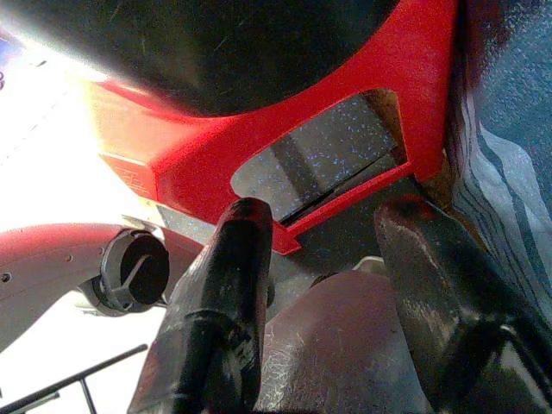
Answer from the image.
Can you tell how far the surface at (125, 169) is from the camera? [centimetres]
24.7
Out of the surface at (72, 263) and the surface at (252, 126), which one is the farther away?
surface at (72, 263)
Is the surface at (140, 147) at a shallower depth than the surface at (381, 222)? Answer yes or no.
no
Can you see whether the surface at (241, 211) or the surface at (518, 228) is farther from the camera?
surface at (518, 228)
